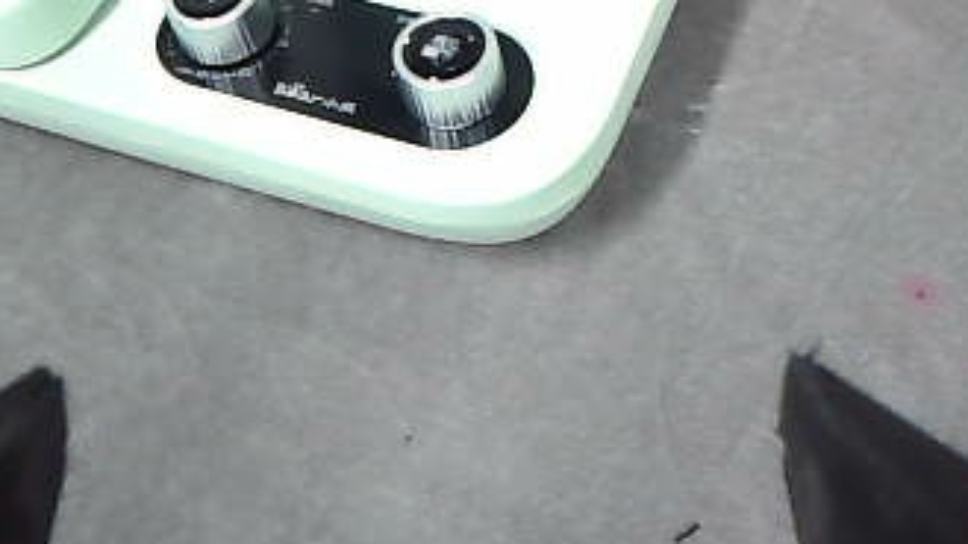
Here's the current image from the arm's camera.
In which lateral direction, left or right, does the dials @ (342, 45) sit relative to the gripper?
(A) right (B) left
B
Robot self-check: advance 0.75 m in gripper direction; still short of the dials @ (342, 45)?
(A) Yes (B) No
B
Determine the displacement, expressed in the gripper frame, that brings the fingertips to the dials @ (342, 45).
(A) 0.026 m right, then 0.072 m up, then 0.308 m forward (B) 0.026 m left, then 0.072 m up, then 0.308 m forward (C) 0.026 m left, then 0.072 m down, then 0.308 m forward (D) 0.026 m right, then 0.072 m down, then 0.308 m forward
C
